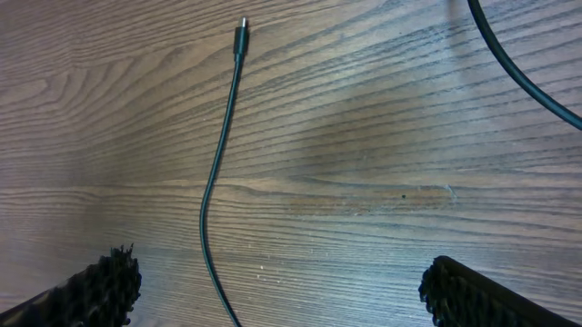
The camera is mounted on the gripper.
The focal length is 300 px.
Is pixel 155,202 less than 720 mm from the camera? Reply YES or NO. YES
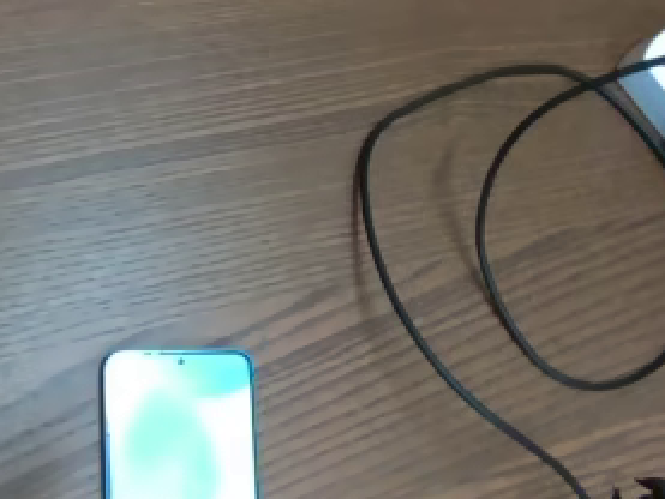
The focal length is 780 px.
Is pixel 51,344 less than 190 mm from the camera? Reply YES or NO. NO
